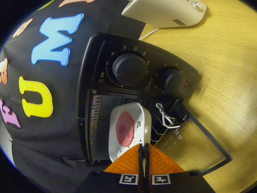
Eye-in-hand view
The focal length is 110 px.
Q: Which sits further from the lens, pixel <82, 157> or the black toaster oven seen at <130, 70>?
A: pixel <82, 157>
Q: Which sits further from the lens, pixel <124, 52> or pixel <68, 80>?
A: pixel <68, 80>
Q: Which sits further from the lens, pixel <126, 41> or pixel <95, 94>?
A: pixel <95, 94>
